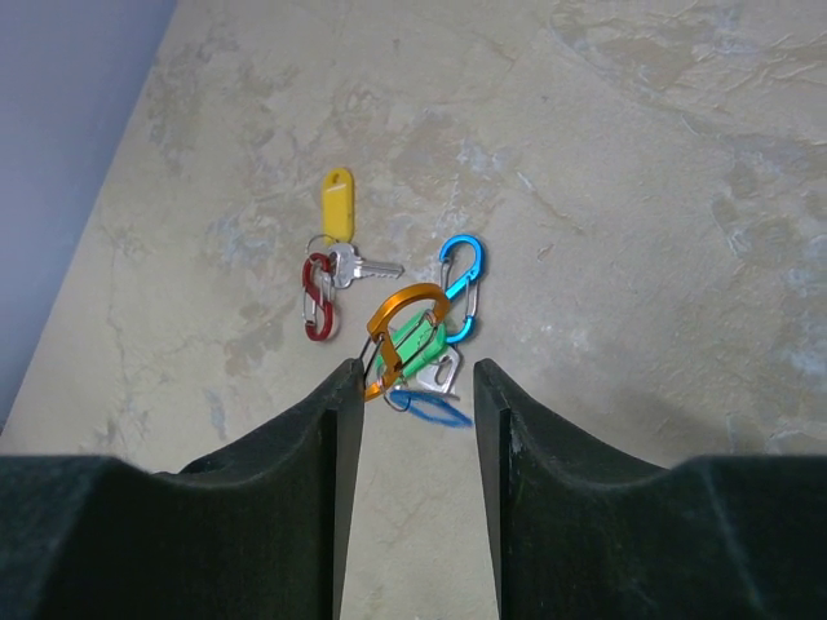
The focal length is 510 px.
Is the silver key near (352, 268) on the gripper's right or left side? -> It's left for the silver key near (352, 268).
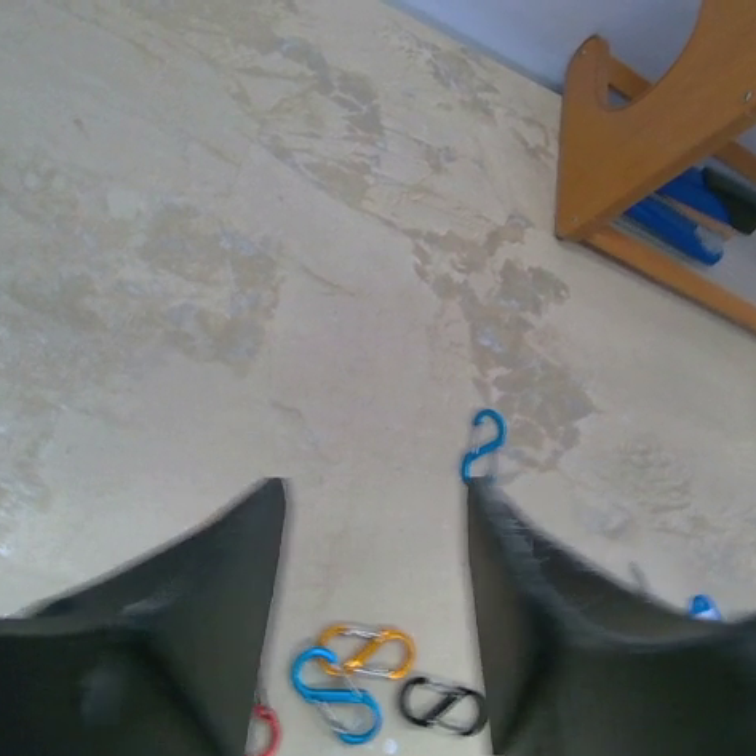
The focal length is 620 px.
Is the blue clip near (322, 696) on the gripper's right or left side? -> It's left for the blue clip near (322, 696).
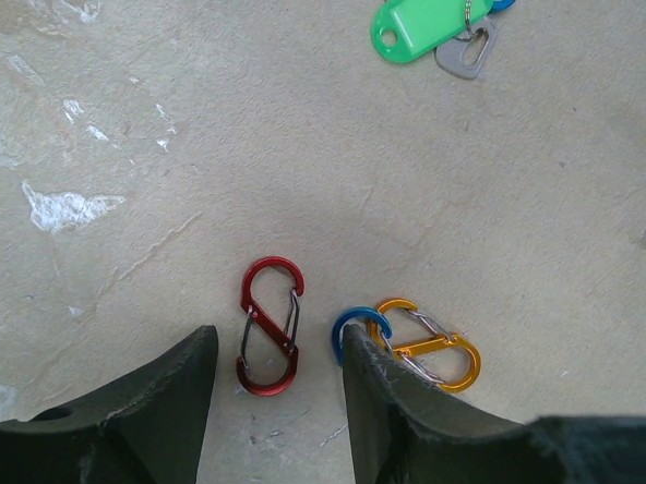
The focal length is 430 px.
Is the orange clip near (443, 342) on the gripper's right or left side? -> It's right for the orange clip near (443, 342).
